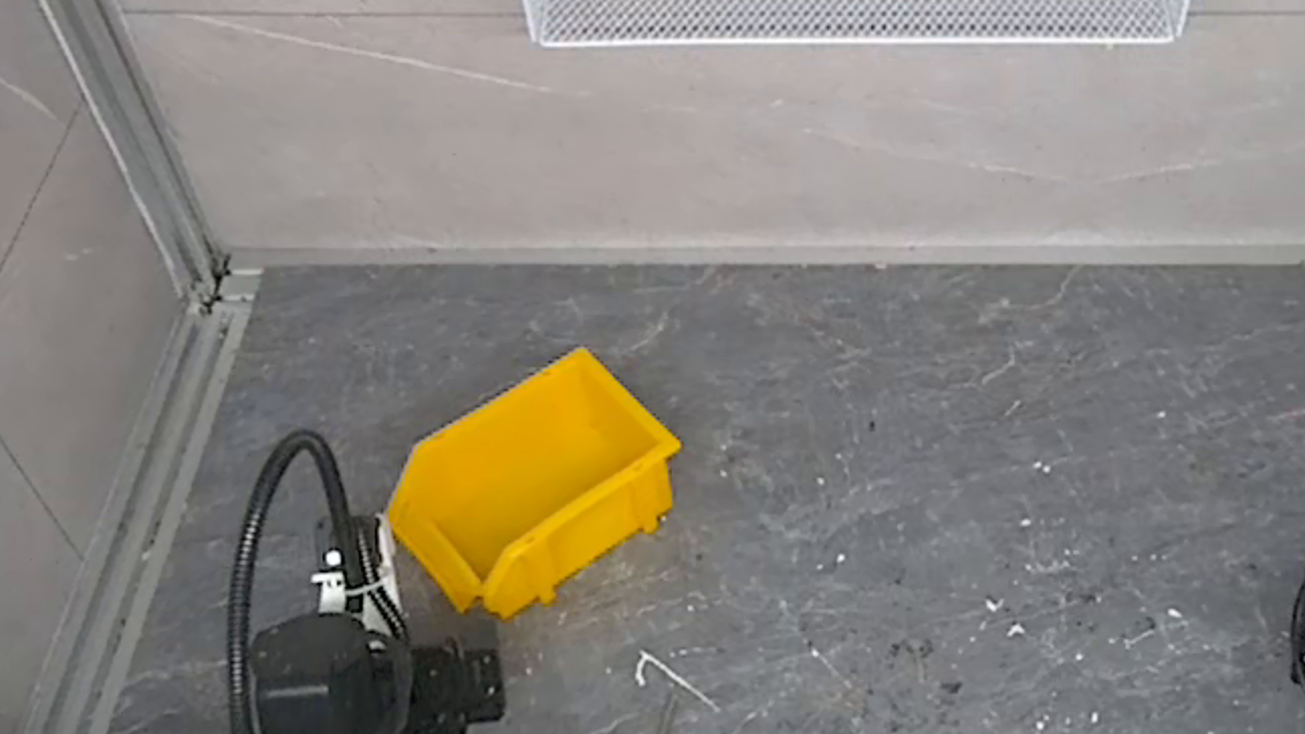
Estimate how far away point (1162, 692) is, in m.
0.98
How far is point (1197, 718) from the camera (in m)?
0.97
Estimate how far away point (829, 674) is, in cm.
99.0
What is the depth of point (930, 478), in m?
1.09
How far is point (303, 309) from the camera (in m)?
1.21
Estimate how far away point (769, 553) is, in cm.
105.5
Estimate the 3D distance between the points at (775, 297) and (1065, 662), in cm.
39.5
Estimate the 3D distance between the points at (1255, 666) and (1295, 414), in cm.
23.1
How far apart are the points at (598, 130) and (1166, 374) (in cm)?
49.2
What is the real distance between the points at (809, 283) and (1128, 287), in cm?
26.4
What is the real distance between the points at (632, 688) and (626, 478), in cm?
14.0
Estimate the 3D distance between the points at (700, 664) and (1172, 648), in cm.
32.2
